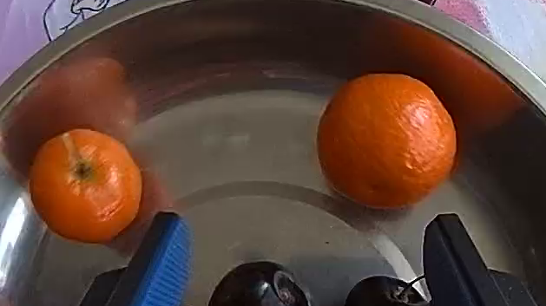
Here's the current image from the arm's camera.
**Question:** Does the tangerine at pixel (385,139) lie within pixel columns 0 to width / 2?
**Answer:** no

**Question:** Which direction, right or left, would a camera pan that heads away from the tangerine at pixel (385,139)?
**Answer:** left

